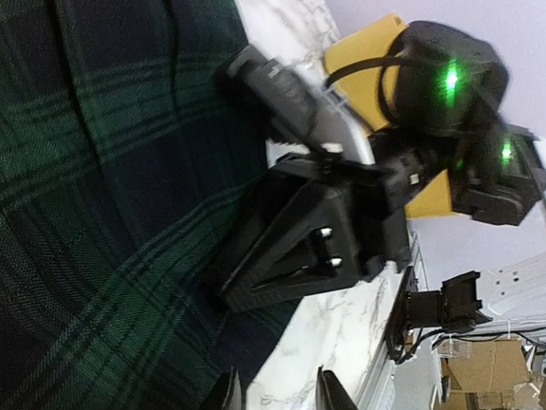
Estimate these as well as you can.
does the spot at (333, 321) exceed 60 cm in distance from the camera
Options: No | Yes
No
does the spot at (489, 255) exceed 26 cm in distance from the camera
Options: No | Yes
Yes
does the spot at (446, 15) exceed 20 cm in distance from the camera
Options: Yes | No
Yes
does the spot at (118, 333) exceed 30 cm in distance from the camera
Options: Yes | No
No
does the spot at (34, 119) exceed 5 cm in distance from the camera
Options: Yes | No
Yes
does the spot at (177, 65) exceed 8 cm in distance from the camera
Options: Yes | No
Yes
